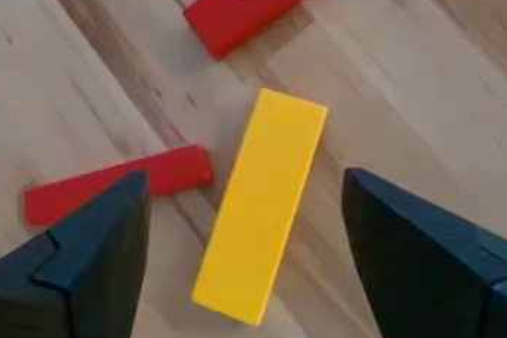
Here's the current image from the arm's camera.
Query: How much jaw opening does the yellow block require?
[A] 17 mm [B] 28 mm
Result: B
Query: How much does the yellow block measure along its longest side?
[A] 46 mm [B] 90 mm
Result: B
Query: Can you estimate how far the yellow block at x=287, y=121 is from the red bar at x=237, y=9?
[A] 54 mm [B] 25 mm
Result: A
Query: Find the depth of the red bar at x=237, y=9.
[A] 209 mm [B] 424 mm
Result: A
